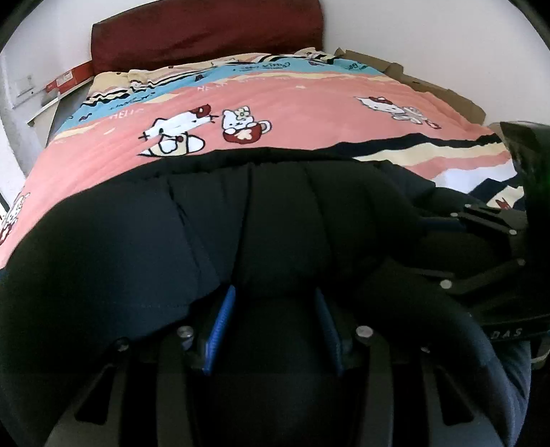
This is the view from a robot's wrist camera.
further back: the surface at <207, 189> or the surface at <405, 147> = surface at <405, 147>
further back: the surface at <396, 116> or the surface at <353, 219> = surface at <396, 116>
further back: the surface at <348, 324> or the surface at <214, 256> = surface at <214, 256>
depth of the surface at <200, 262> (m) = 0.105
